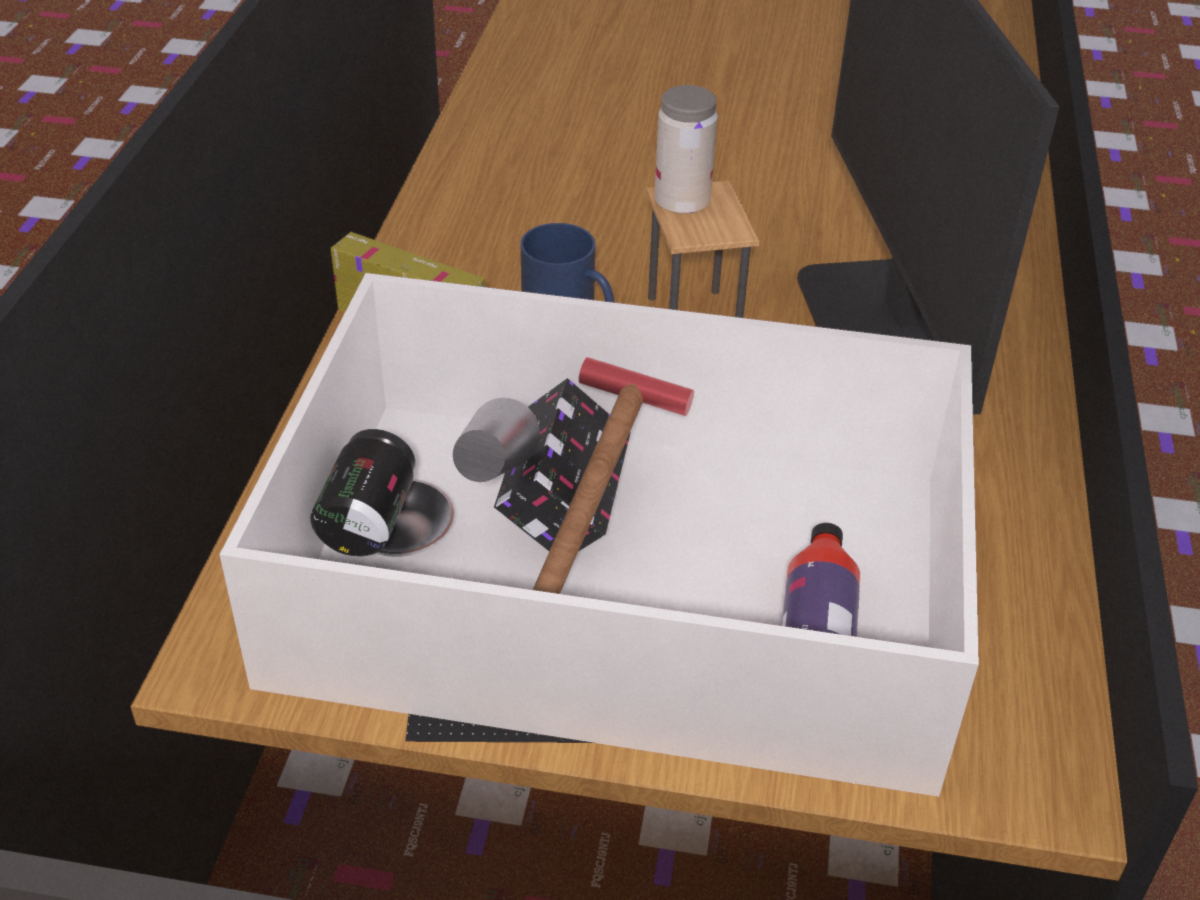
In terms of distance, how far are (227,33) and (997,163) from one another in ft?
3.39

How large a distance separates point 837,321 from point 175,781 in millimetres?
1096

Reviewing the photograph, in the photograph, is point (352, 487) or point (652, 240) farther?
point (652, 240)

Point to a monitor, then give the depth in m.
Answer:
(935, 175), 1.486 m

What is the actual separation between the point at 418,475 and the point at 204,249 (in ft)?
1.87

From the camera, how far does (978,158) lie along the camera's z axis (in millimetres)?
1371

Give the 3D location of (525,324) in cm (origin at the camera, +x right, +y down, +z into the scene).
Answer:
(-7.5, -12.6, 145.1)

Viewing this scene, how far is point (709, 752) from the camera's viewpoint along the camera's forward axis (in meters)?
1.22

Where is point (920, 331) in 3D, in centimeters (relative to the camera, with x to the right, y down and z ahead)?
(36.9, -13.6, 166.6)

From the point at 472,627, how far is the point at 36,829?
28.96 inches

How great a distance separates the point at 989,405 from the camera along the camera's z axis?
158.5cm

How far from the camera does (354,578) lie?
45.36 inches

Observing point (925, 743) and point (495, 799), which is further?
point (495, 799)

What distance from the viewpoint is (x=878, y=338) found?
1391 mm

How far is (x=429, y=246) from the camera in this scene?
5.888ft

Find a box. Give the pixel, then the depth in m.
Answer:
(558, 467), 1.356 m

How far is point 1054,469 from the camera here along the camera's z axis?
1509 millimetres

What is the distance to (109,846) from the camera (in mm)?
1802
